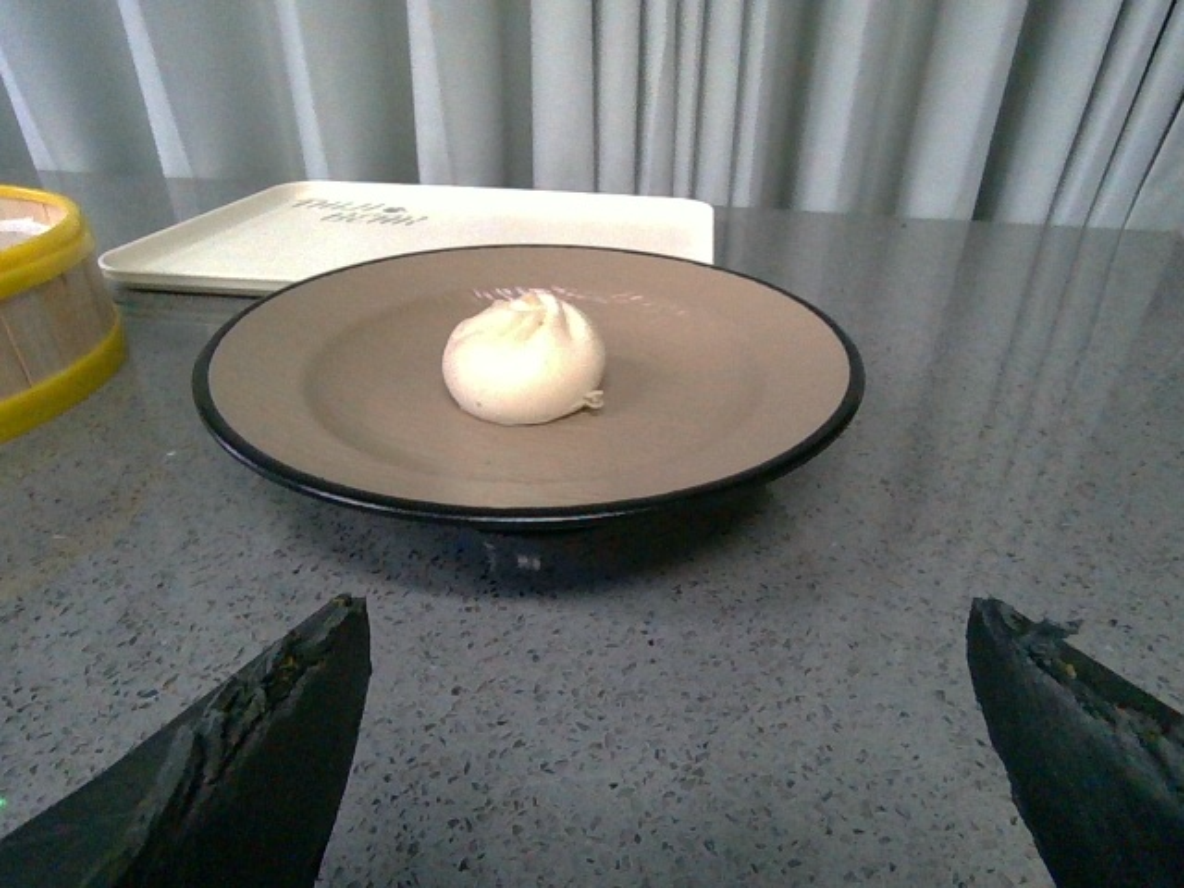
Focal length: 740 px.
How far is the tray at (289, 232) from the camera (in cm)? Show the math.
Real span ≈ 42.8 cm
Opposite edges: (110, 251), (710, 206)
Span in pixels = sqrt((710 - 110)^2 + (251 - 206)^2) = 602 px
Depth = focal length * real span / span in pixels = 740 * 42.8 / 602 = 52.6 cm
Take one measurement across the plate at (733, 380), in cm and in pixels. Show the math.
Real span ≈ 20.0 cm
Opposite edges: (195, 388), (863, 388)
Span in pixels = 863 - 195 = 668 px
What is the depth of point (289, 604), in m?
0.21
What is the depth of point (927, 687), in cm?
18.7
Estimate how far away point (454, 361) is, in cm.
25.4
